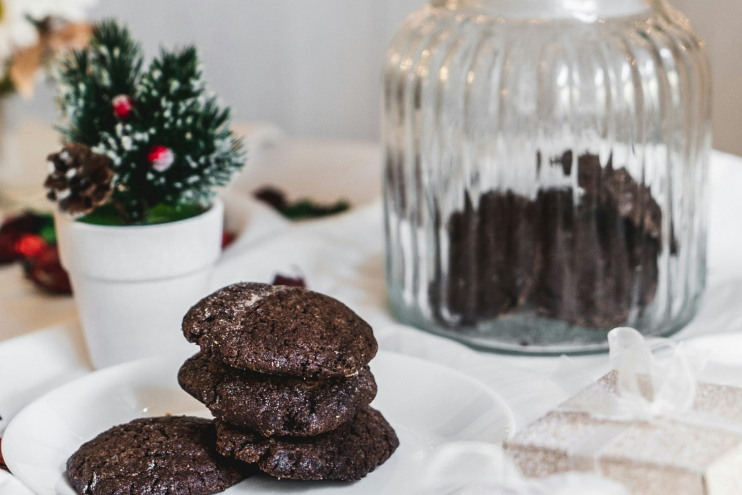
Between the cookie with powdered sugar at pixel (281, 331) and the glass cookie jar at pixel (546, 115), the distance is 19.4 centimeters.
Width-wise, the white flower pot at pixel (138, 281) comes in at 7.5 centimeters.
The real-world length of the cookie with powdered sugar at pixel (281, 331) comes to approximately 7.1 centimeters.
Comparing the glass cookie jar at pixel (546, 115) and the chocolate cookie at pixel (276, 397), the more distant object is the glass cookie jar.
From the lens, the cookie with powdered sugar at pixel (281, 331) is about 70.6 centimeters away.
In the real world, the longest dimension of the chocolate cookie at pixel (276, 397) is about 6.8 centimeters.
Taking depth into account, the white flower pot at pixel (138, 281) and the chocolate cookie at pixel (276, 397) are 15.0 centimeters apart.
